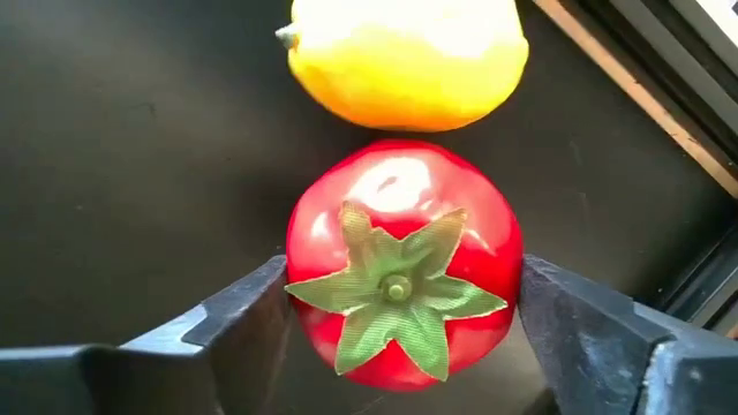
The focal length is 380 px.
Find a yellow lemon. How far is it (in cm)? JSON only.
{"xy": [408, 63], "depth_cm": 9.4}
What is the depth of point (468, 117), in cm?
10.1
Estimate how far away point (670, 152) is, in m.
0.153
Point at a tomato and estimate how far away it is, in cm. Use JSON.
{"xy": [406, 240], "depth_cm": 8.6}
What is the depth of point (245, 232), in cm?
14.3
